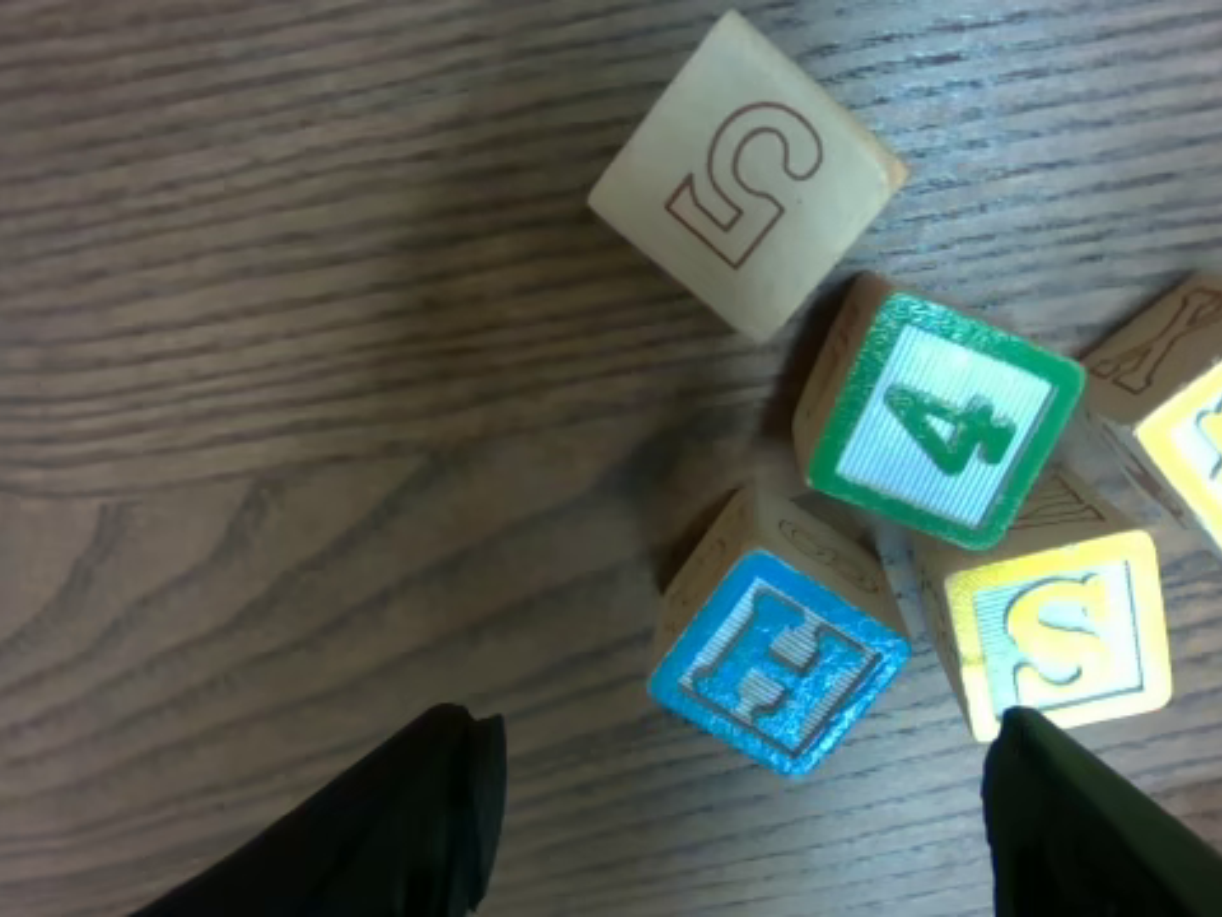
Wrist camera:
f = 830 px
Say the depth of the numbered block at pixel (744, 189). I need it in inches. Looks like 4.1 in.
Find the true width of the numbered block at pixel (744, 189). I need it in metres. That'd be about 0.030 m.
